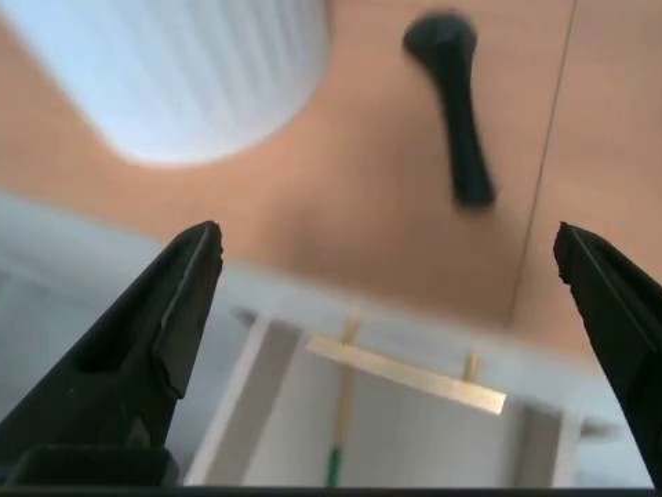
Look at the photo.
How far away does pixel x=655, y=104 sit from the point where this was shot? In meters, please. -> The camera is 0.254 meters from pixel x=655, y=104.
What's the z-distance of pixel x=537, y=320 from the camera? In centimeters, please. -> Its depth is about 20.5 centimeters.
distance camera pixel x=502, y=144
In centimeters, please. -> About 25.5 centimeters.
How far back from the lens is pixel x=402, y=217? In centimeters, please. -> Somewhere near 23.9 centimeters.
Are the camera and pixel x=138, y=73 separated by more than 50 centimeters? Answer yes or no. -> no
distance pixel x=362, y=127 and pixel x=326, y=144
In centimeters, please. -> I'd say 2.5 centimeters.
